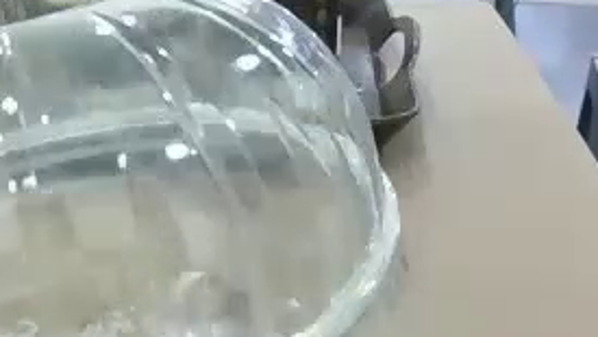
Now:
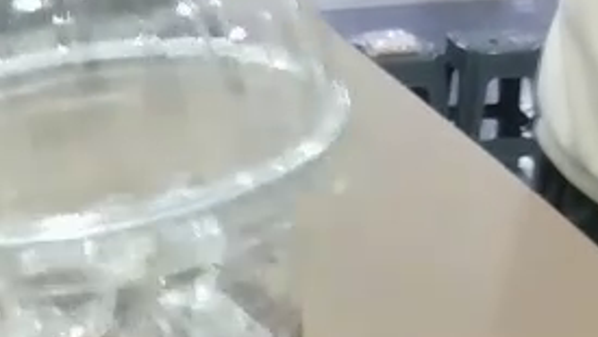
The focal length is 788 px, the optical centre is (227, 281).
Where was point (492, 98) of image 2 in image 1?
out of view
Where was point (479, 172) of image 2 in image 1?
out of view
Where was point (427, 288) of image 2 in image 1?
out of view
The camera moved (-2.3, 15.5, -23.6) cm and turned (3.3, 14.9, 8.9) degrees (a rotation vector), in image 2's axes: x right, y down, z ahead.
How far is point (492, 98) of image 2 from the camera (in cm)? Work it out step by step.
Same point in image 1: out of view, so can't triangulate
Depth ≈ 240.4 cm
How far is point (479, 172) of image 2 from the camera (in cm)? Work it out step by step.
Same point in image 1: out of view, so can't triangulate
Depth ≈ 44.1 cm
